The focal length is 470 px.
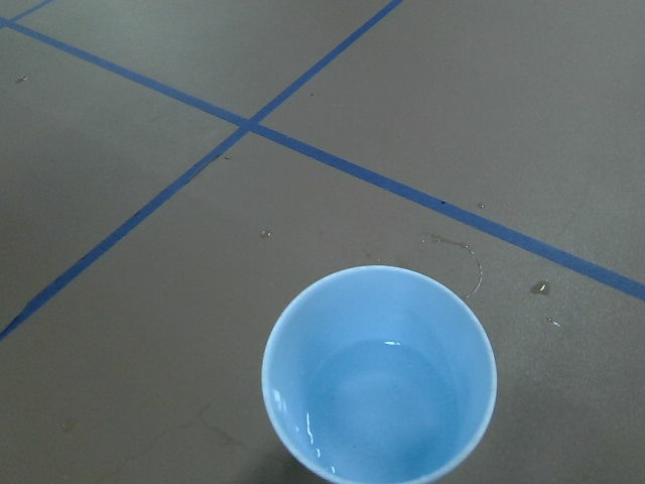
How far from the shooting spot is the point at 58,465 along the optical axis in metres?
0.227

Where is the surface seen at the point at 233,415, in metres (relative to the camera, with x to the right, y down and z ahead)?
(-0.045, 0.088, 0.232)

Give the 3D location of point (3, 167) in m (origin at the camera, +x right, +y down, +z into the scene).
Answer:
(-0.260, -0.059, 0.377)

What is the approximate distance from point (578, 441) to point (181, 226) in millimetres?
256

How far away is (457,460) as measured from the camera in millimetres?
136

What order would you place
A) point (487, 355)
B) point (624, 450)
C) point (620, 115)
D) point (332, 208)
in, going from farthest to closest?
point (620, 115), point (332, 208), point (624, 450), point (487, 355)

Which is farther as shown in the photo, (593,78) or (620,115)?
(593,78)

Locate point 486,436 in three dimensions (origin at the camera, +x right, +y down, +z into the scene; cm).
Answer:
(7.5, 9.0, 21.3)

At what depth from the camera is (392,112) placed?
14.30 inches

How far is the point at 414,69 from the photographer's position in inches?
15.58

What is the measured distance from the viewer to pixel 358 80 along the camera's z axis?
39.5 centimetres

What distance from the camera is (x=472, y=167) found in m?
0.317

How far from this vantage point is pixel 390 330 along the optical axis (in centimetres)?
20.2

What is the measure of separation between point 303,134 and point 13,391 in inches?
9.82

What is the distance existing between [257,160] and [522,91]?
212 mm

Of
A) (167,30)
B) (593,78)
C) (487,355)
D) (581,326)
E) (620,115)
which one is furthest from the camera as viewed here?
(167,30)

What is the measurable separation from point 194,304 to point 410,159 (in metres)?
0.176

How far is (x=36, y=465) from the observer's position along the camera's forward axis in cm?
22.8

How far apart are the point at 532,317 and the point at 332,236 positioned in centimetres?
12.4

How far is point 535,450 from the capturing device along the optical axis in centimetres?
20.7

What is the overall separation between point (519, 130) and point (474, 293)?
0.476 feet

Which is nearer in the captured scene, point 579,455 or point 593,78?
point 579,455

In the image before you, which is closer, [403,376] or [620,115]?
[403,376]
